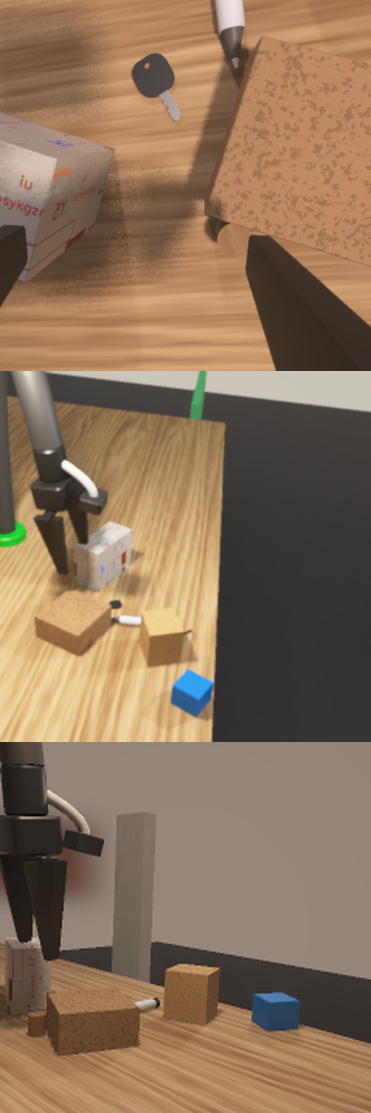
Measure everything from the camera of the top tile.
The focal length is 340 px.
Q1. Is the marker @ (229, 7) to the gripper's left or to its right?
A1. Right, that's it.

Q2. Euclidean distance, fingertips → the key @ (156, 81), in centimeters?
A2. Approximately 12 cm.

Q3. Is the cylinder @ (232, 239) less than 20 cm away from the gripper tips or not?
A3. yes

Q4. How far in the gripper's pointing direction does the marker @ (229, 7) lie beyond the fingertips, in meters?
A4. Something like 0.09 m.

